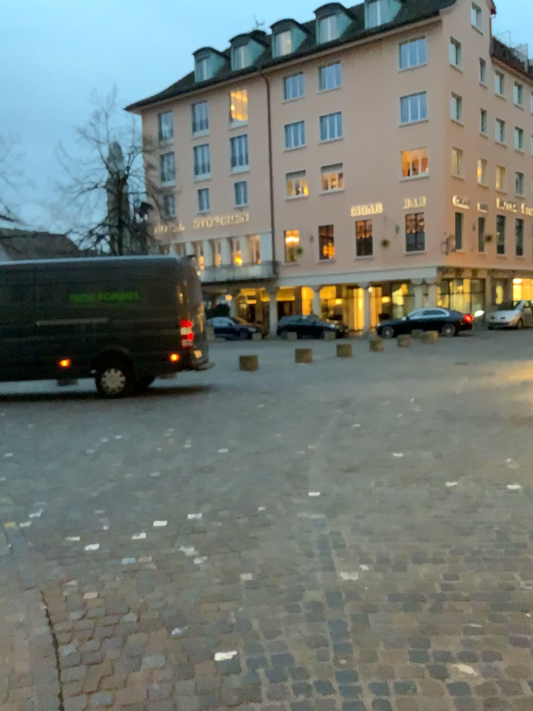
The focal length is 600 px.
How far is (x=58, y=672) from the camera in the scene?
242cm

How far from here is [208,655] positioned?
2.47m

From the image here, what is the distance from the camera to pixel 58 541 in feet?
13.0

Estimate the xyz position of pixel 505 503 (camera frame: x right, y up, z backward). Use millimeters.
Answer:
(1701, -1099, -4234)

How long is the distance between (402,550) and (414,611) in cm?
74

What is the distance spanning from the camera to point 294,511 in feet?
14.1

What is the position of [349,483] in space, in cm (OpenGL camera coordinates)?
(69, -111, -490)

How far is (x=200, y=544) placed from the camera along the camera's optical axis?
12.3 feet

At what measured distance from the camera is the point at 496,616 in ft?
8.82

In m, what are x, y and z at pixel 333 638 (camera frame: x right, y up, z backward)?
(0.29, -1.24, -2.55)

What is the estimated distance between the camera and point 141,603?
2.97m

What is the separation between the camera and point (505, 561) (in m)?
3.27

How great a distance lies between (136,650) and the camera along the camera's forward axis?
254 cm

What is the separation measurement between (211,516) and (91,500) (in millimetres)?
1181
